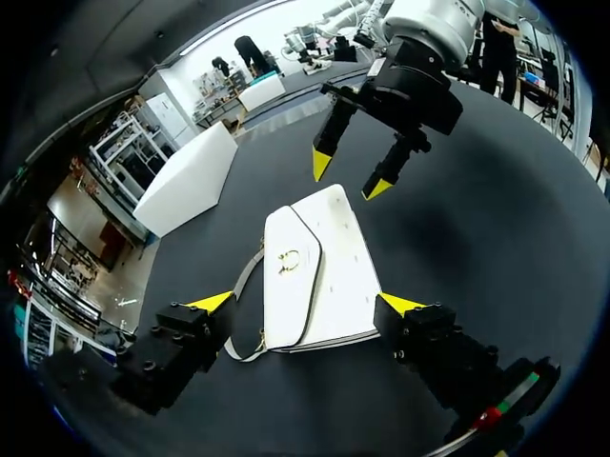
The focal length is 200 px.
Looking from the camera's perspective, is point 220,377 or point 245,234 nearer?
point 220,377

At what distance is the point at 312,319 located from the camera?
0.604 feet

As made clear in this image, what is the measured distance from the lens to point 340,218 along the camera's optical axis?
252mm

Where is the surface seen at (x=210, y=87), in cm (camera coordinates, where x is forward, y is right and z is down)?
(378.9, -239.3, -355.0)

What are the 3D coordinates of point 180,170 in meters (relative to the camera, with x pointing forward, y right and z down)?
(0.445, -0.326, -0.148)

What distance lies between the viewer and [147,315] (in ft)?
1.238

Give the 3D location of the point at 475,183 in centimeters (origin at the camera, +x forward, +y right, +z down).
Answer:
(25.0, 29.4, -7.6)

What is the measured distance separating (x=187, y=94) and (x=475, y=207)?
5872 millimetres

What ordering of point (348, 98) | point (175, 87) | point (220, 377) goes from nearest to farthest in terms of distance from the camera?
point (348, 98), point (220, 377), point (175, 87)

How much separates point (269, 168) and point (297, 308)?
1.399 ft

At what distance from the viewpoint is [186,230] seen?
529mm

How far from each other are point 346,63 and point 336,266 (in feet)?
6.795

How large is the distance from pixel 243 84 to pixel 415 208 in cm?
526.6

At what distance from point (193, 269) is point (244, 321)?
0.695 feet

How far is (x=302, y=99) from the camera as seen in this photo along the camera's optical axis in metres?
1.017

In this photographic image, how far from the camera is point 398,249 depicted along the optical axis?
0.252 m

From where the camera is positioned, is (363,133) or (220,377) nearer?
(220,377)

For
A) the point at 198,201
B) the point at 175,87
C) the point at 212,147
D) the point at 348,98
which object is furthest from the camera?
the point at 175,87

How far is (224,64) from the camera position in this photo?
3.251m

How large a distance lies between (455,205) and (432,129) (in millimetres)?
249

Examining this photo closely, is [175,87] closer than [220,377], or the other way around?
[220,377]

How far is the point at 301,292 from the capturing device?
20.7 centimetres

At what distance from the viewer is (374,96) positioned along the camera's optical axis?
0.531ft
